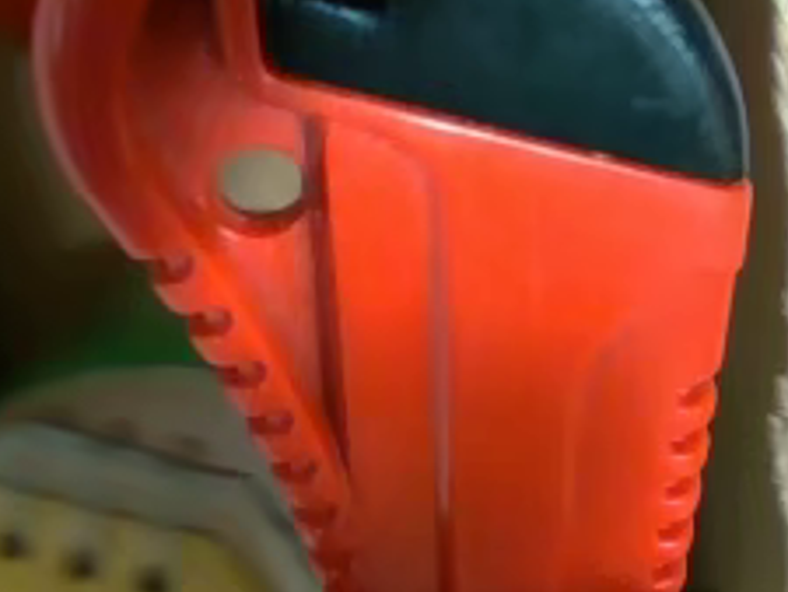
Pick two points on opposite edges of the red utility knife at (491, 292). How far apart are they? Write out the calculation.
True size ≈ 3.2 cm
Opposite edges: (242, 409), (744, 175)
Apparent size = sqrt((744 - 242)^2 + (409 - 175)^2) = 554 px
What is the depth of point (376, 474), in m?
0.069
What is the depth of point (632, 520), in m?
0.070
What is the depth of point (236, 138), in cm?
6.2
